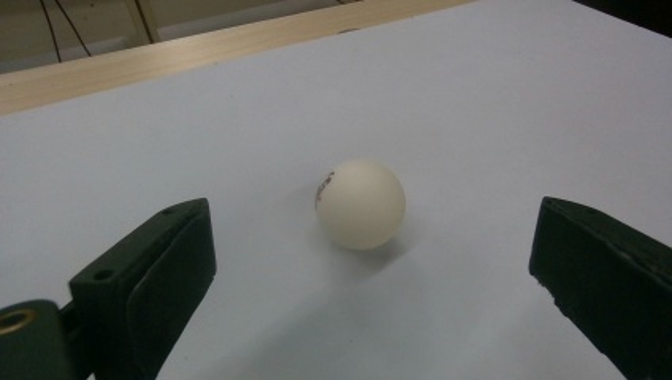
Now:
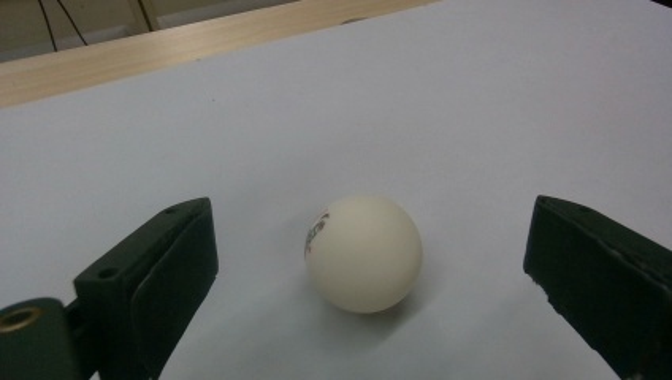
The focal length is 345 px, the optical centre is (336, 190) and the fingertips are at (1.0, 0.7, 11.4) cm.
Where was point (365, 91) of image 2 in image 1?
[361, 89]
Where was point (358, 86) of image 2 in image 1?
[355, 85]
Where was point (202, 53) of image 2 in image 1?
[201, 61]
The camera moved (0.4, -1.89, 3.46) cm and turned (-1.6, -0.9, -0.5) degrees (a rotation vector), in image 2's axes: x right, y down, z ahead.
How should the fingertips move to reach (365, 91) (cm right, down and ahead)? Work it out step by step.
Same point in image 1: (361, 89)
Lens distortion: small
Without the rotation = (361, 89) rotated by (1.6, 0.9, 0.5) degrees = (368, 79)
Shift in y = 79 - 91 = -12 px
Pixels from centre = 79 - 190 = -111 px
Depth = (focal length * move down - pixels from centre * move ahead) / shift = (345 * (-1.89) - (-111) * 3.46) / (-12) = (-652.05 - (-384.06)) / (-12) = -267.99 / (-12) = 22.3 cm
Right of the camera = (x - centre x) * depth / focal length = (365 - 336) * 22.3 / 345 = 1.9 cm
Down from the camera = (y - centre y) * depth / focal length = (91 - 190) * 22.3 / 345 = -6.4 cm
From the fingertips = (right, down, depth) - fingertips = (1.9, -6.4, 22.3) - (1.0, 0.7, 11.4) = (0.9, -7.1, 10.9) cm
Is that point where the fingertips would close? no
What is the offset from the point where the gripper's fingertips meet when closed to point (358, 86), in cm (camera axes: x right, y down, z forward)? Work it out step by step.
Same point in image 1: (355, 85)
Lens distortion: small
Without the rotation = (355, 85) rotated by (1.6, 0.9, 0.5) degrees = (362, 74)
Shift in y = 74 - 86 = -12 px
Pixels from centre = 74 - 190 = -116 px
Depth = (focal length * move down - pixels from centre * move ahead) / shift = (345 * (-1.89) - (-116) * 3.46) / (-12) = (-652.05 - (-401.36)) / (-12) = -250.69 / (-12) = 20.9 cm
Right of the camera = (x - centre x) * depth / focal length = (358 - 336) * 20.9 / 345 = 1.3 cm
Down from the camera = (y - centre y) * depth / focal length = (86 - 190) * 20.9 / 345 = -6.3 cm
From the fingertips = (right, down, depth) - fingertips = (1.3, -6.3, 20.9) - (1.0, 0.7, 11.4) = (0.3, -7.0, 9.5) cm
Is that point where the fingertips would close? no
